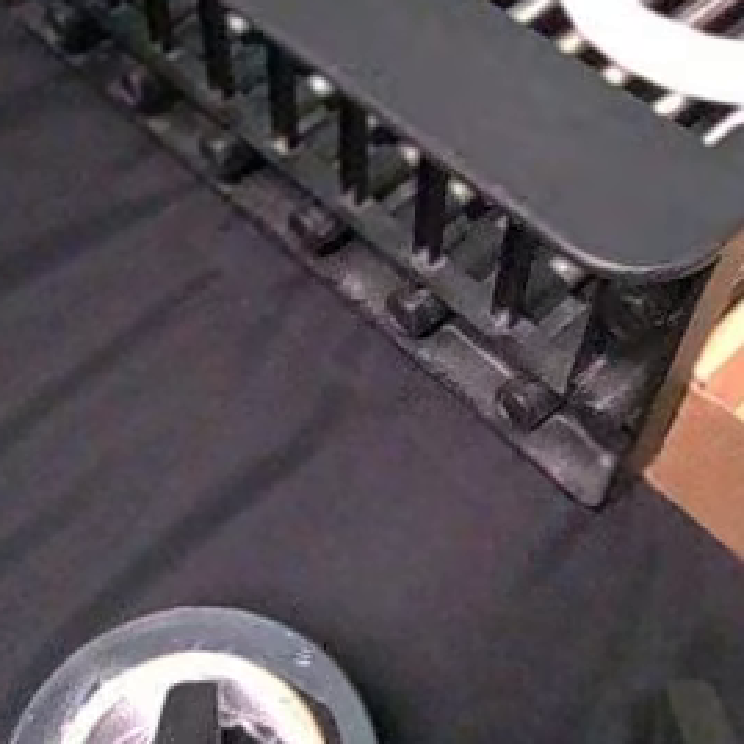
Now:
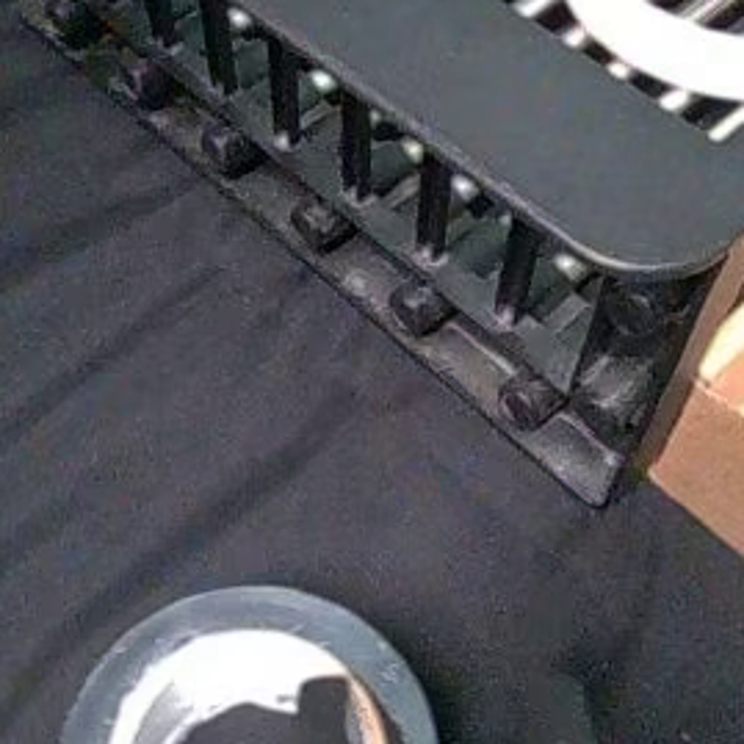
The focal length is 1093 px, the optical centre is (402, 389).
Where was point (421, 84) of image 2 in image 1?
[416, 89]
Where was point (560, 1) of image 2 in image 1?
[556, 6]
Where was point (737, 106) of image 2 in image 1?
[731, 110]
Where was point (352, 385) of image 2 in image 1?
[350, 388]
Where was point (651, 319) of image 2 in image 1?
[644, 321]
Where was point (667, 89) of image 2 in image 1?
[662, 94]
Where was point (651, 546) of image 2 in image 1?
[646, 547]
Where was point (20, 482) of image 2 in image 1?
[19, 485]
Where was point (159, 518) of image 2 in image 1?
[157, 520]
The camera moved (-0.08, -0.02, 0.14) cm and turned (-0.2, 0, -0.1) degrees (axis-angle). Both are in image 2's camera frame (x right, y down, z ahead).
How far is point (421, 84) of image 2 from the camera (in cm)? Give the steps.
In image 1: (416, 89)
Lens distortion: small
Without the rotation = (416, 89) rotated by (0.2, 0, 0.1) degrees = (417, 85)
Parallax in x = 417 - 421 = -4 px, too small to triangulate
Estimated depth ≈ 16.2 cm
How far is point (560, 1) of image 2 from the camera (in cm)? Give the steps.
In image 1: (556, 6)
Lens distortion: small
Without the rotation = (556, 6) rotated by (0.2, 0, 0.1) degrees = (557, 2)
Parallax in x = 557 - 560 = -3 px, too small to triangulate
Estimated depth ≈ 29.1 cm
